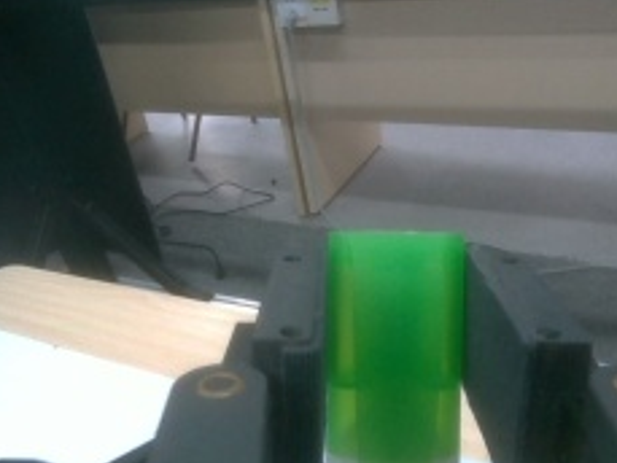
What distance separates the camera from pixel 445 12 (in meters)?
1.332

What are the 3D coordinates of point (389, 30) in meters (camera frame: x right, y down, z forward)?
(0.197, -0.483, 1.416)

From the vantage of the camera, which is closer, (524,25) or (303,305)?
(303,305)

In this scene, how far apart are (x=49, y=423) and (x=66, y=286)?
194 mm

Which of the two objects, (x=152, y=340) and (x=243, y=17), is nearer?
(x=152, y=340)

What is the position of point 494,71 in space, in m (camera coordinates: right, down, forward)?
(0.438, -0.376, 1.362)

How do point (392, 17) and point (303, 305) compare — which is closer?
point (303, 305)

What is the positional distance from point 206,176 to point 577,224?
1275mm

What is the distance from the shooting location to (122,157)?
1369mm

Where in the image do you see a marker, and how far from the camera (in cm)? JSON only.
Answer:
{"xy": [394, 372], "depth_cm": 9.2}

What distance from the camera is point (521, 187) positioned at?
1.778 metres

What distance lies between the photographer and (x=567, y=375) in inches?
2.76

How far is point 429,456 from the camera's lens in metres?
0.091

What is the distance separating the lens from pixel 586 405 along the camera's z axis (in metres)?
0.068

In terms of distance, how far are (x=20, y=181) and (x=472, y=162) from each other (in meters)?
1.348

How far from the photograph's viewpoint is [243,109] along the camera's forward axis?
68.75 inches

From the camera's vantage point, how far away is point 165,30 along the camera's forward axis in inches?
67.10

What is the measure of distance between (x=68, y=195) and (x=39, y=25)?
1.295ft
